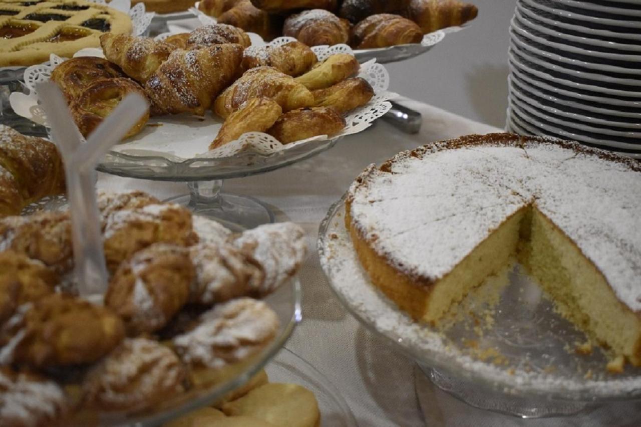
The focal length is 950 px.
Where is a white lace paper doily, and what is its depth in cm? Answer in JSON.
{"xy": [205, 130], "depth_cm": 85.7}
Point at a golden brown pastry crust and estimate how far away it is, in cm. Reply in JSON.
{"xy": [66, 332], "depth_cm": 48.2}
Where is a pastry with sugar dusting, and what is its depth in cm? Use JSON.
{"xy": [135, 378], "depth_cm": 48.5}
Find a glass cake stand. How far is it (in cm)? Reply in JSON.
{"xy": [213, 179], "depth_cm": 75.7}
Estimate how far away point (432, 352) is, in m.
0.61
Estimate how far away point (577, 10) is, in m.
0.79
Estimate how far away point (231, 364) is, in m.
0.50
